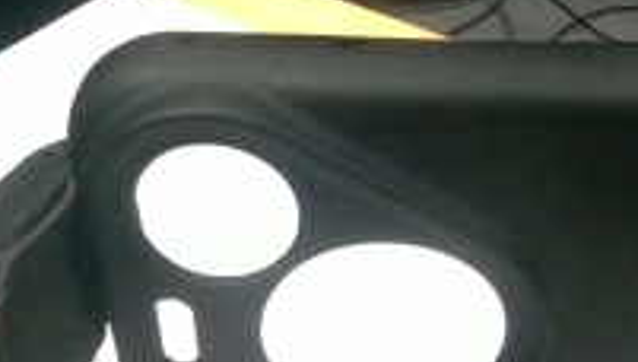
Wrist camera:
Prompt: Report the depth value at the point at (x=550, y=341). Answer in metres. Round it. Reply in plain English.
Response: The depth is 0.08 m.

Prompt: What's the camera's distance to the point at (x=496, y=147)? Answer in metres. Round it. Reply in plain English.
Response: I'd say 0.07 m.

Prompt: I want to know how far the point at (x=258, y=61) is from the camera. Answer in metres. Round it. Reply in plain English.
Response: Looks like 0.07 m.

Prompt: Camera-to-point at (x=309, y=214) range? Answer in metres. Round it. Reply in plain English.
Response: Roughly 0.08 m from the viewpoint.

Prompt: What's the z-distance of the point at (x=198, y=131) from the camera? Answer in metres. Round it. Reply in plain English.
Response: Somewhere near 0.07 m.

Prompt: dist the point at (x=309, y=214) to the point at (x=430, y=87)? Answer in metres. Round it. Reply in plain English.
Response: The distance is about 0.02 m.

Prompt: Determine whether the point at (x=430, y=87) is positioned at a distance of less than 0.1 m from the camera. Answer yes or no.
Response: yes

